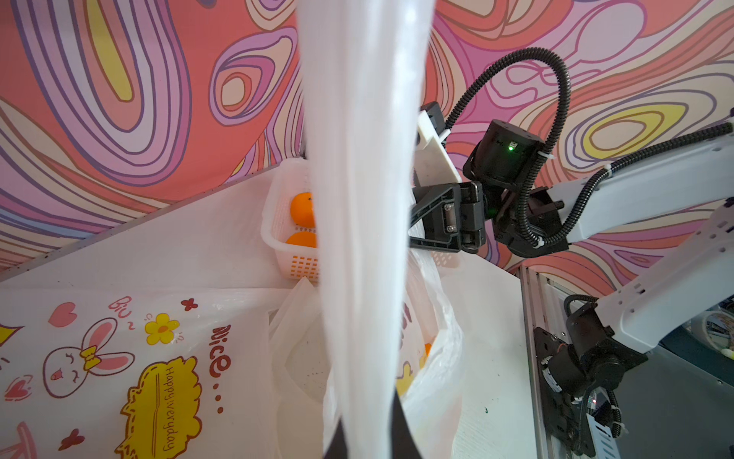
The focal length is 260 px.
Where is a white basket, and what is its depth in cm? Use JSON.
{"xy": [296, 257], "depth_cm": 38.5}
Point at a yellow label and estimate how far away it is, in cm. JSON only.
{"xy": [161, 407], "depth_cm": 27.2}
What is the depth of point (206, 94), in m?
0.496
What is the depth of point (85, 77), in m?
0.341
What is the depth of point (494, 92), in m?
0.578
